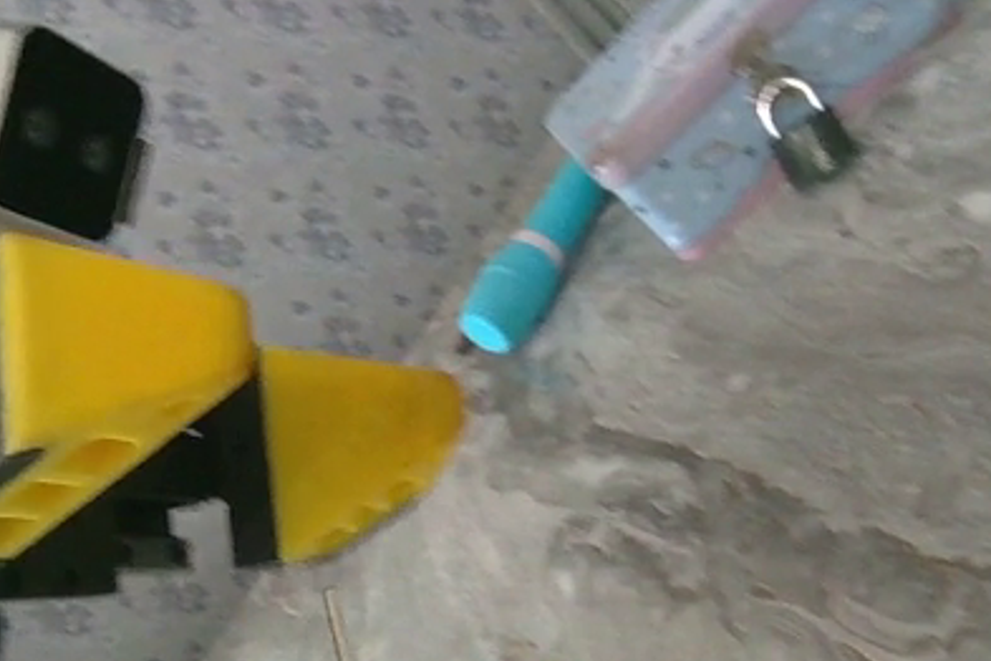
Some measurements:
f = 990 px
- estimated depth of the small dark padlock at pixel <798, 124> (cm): 46.1
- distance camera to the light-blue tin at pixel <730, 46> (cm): 45.7
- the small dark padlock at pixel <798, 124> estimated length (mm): 57
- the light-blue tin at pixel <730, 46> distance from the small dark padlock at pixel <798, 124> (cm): 4.9
